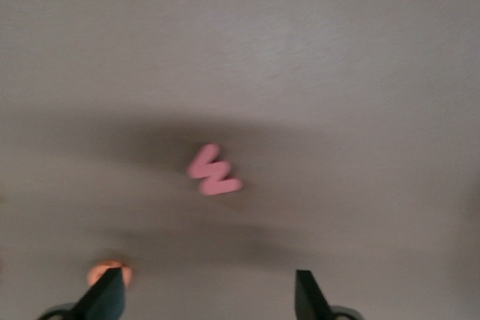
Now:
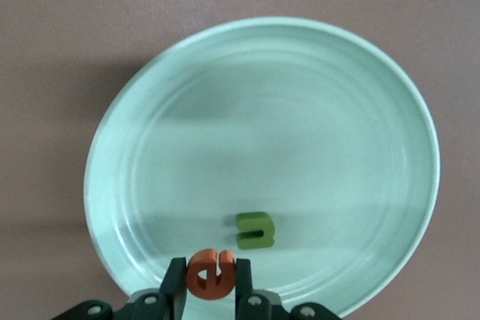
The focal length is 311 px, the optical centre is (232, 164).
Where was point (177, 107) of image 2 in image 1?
out of view
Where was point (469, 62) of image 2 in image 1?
out of view
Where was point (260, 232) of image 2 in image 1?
out of view
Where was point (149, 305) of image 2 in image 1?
on the gripper
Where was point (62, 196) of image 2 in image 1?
[469, 215]
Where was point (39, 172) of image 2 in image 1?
[461, 192]
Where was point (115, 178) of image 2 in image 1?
out of view
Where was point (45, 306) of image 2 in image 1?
[398, 315]
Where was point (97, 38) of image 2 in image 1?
out of view
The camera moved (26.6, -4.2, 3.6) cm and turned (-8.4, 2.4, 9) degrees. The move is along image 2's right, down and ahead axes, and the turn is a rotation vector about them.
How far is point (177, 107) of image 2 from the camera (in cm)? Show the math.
Match in image 1: out of view, so can't triangulate
Depth by eye: about 16.9 cm
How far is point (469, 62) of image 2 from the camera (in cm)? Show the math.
Match in image 1: out of view, so can't triangulate
Depth by eye: about 17.9 cm
